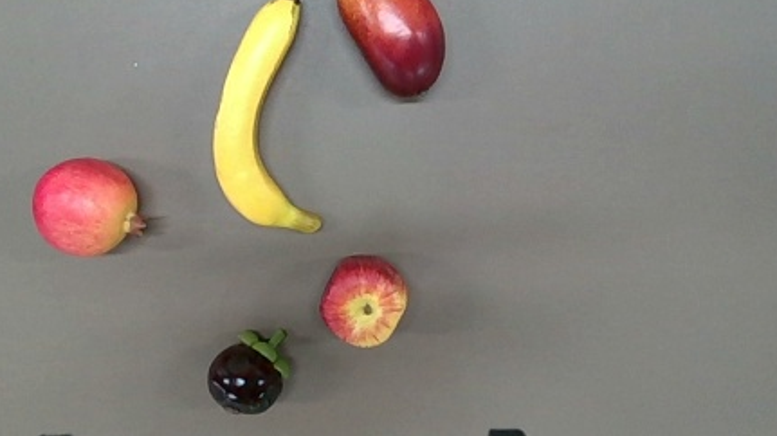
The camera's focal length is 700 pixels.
**In this frame rotated by 180 degrees, is the banana to the right or left of the apple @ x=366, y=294?**
right

**Gust hitting the banana on its outward-facing side: would it move left or right in the photo?**
right

**Reading the picture as a north-up map, is the banana further north than the apple?**
yes

